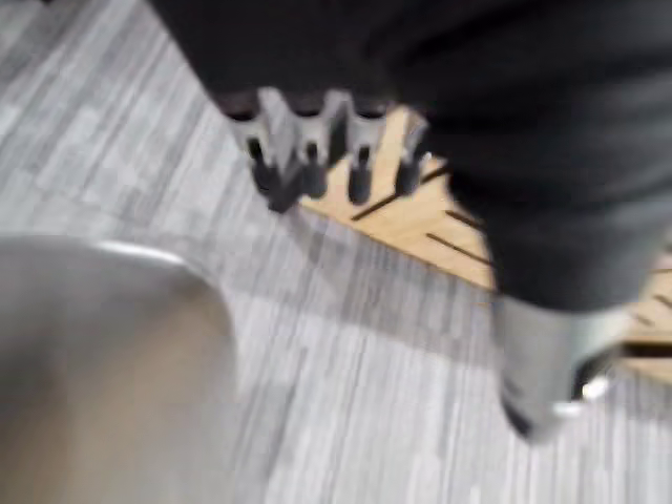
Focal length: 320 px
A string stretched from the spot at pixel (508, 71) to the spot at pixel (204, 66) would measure 7.6 cm.
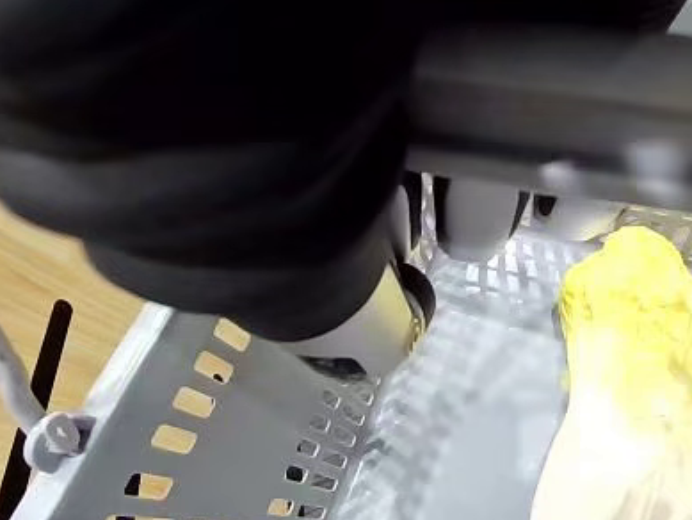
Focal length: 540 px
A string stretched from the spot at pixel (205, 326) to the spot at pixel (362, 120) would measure 17.8 cm.
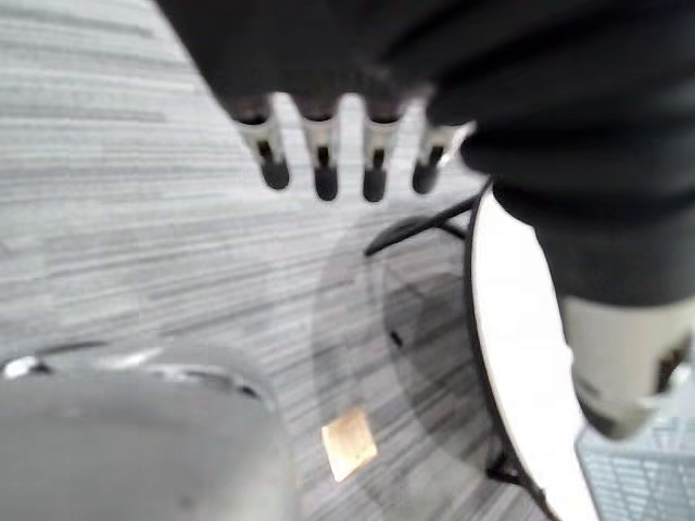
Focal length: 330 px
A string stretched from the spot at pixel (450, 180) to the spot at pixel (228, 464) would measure 118.9 cm.
